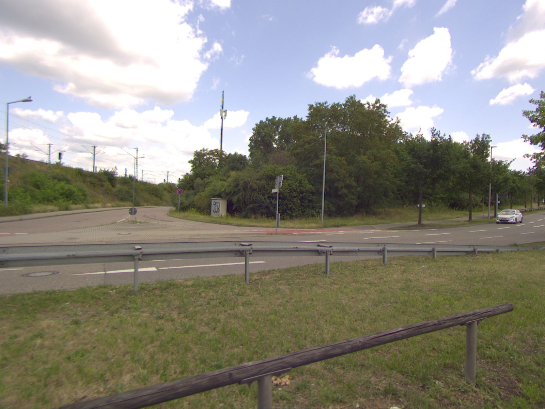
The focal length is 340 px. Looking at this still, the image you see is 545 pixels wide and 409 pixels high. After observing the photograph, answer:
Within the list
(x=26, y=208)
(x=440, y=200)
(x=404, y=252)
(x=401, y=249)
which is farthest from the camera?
(x=440, y=200)

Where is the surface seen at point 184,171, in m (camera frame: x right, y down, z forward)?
(-14.49, -5.21, 55.48)

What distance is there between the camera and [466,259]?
9156 millimetres

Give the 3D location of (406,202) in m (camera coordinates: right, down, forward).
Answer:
(22.45, -0.32, 55.76)

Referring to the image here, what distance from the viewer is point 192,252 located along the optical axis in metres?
6.52

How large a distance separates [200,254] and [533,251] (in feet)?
34.0

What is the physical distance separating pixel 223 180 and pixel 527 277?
103ft

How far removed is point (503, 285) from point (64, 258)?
7632 mm

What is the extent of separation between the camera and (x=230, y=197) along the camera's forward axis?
39179 mm

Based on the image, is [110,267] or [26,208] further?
[26,208]

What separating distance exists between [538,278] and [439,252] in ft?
11.9

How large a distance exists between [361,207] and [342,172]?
8359 mm

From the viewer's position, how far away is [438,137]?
2760 cm

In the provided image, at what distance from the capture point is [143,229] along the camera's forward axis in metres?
19.4

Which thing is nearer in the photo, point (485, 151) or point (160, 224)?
point (160, 224)

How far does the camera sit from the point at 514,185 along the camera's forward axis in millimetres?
52161

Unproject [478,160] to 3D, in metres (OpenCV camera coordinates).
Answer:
(21.43, -4.39, 34.43)

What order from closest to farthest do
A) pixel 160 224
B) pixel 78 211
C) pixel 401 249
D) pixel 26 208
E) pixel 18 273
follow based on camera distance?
pixel 18 273 < pixel 401 249 < pixel 160 224 < pixel 26 208 < pixel 78 211

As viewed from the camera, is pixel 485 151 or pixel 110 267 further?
pixel 485 151

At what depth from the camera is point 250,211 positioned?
112 feet

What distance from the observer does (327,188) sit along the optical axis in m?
44.6

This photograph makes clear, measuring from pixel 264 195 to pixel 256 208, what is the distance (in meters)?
1.64

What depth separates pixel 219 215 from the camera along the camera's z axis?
32.0 meters
